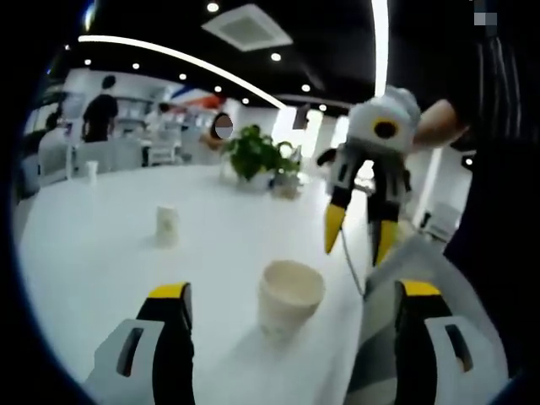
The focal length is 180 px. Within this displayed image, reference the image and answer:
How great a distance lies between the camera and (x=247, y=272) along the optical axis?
328mm

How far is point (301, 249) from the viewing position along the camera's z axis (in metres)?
0.465

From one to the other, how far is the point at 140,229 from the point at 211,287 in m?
0.255

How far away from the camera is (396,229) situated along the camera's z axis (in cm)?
16.8

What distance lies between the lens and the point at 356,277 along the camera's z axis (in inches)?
15.52

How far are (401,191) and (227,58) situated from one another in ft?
14.124

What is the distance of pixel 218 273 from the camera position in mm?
301

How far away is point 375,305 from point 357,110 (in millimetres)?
368

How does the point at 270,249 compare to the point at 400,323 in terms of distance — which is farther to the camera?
the point at 270,249

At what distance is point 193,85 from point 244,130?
4.961m

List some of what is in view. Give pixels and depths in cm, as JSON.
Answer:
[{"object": "potted plant", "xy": [257, 156], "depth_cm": 78.0}, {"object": "paper cup", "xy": [289, 298], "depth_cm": 15.6}]

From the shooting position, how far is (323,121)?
16.208 ft

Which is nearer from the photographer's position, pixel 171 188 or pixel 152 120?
pixel 171 188

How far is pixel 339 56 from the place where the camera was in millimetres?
2193

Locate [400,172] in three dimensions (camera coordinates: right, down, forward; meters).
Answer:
(0.137, -0.043, 0.188)

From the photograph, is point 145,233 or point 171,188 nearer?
point 145,233

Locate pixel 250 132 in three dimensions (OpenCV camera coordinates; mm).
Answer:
(-194, -375, 830)

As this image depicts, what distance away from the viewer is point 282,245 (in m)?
0.463
